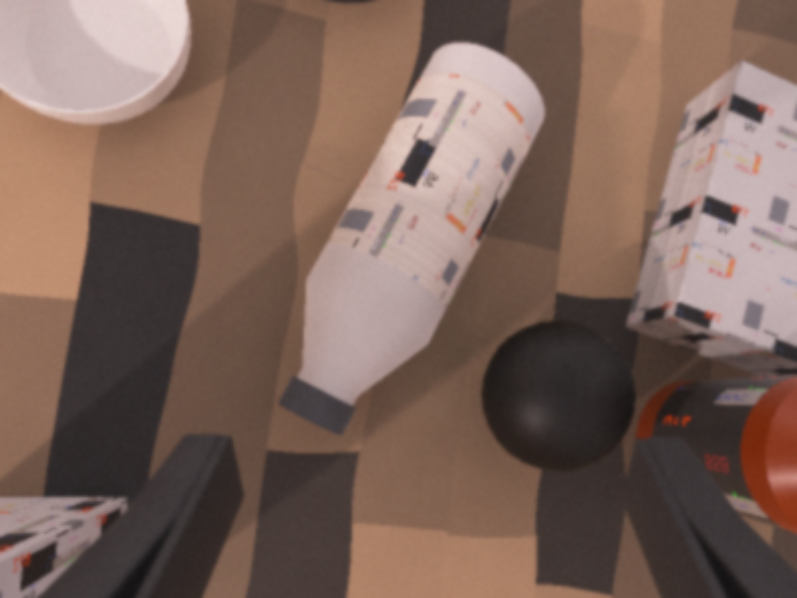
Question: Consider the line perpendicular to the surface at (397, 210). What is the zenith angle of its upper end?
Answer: 17°.

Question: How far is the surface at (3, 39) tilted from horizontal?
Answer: 52°.

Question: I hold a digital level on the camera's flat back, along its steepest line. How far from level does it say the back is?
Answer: 12°.

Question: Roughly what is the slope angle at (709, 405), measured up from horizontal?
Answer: 90°.

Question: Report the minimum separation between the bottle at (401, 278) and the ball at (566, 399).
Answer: 2.8 centimeters.

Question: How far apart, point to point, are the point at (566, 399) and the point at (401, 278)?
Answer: 7.9 centimeters.

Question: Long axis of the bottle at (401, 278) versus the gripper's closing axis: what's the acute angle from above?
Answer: 63°.

